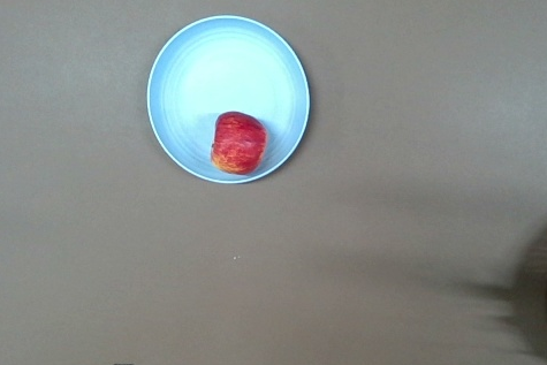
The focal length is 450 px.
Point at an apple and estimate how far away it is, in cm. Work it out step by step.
Location: (240, 141)
Endpoints: (235, 172), (244, 114)
Apparent size = sqrt((244 - 235)^2 + (172 - 114)^2) = 59 px
True size ≈ 6.7 cm
Depth = focal length * true size / apparent size = 450 * 6.7 / 59 = 51.1 cm
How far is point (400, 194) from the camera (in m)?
0.59
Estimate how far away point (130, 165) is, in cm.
58.4
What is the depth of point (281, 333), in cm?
63.4
